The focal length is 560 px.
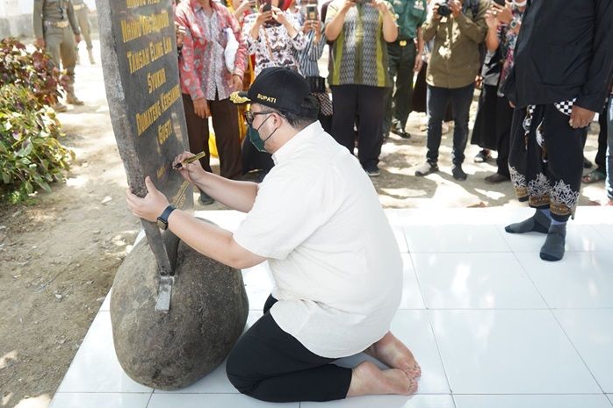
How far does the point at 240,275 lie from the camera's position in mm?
2648

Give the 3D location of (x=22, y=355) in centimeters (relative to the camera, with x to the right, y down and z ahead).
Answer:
(-151, 81, 297)

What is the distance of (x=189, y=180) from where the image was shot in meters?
2.55

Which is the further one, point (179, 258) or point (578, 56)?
point (578, 56)

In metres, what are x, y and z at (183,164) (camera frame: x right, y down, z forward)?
(-0.54, -0.17, 2.43)

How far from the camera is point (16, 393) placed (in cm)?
271

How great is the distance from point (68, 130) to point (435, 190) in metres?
4.48

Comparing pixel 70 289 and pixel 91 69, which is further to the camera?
pixel 91 69

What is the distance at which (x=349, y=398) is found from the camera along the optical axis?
225cm

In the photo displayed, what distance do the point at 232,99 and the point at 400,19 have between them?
3.93 m

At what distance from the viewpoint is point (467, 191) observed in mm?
4953

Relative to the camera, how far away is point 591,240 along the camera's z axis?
3.46 m

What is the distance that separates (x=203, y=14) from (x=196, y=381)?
301cm

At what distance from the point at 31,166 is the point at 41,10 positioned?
3394 millimetres

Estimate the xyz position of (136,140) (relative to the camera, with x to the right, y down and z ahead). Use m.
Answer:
(-0.60, -0.22, 1.98)

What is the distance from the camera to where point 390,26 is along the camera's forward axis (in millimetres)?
4699

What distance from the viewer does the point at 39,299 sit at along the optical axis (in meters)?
3.46

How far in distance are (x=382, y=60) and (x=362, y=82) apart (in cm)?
25

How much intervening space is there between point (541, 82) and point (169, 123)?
207 centimetres

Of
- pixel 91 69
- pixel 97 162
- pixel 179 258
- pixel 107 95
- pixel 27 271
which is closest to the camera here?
pixel 107 95

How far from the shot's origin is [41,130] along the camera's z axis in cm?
531

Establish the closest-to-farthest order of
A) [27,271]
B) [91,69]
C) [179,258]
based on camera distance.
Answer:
[179,258] → [27,271] → [91,69]
